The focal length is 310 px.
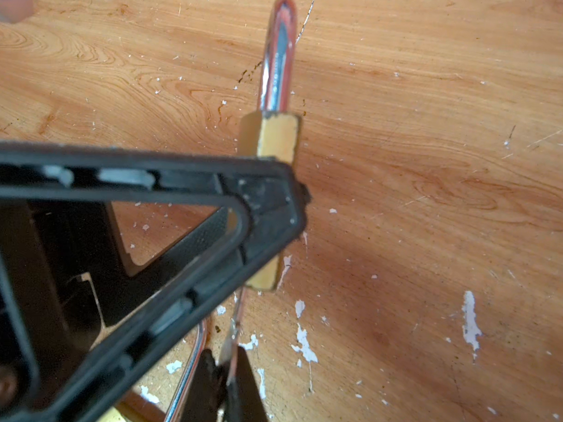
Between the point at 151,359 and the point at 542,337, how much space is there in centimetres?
20.7

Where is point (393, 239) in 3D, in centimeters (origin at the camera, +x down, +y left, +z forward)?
(1.6, -6.9, 22.0)

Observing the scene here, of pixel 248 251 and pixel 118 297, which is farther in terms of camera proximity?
pixel 118 297

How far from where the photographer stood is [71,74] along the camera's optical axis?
32.8 cm

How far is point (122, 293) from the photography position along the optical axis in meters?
0.109

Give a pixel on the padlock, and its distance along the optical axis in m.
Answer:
(271, 139), 0.071 m

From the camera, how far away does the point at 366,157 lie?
244 mm

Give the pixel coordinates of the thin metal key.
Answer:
(235, 325)

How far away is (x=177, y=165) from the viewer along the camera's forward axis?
0.200 feet

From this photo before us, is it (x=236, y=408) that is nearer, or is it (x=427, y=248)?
(x=236, y=408)

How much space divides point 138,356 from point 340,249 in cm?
17.1

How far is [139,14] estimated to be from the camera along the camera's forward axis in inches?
14.08

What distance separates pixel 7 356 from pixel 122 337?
0.023m

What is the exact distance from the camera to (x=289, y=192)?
0.226 ft

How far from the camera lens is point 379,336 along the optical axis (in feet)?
0.651

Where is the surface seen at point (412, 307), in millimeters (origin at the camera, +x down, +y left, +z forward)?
(51, -73, 203)

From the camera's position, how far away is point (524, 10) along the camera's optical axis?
0.925ft

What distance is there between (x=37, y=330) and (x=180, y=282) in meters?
0.031

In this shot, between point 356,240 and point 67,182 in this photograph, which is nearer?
point 67,182
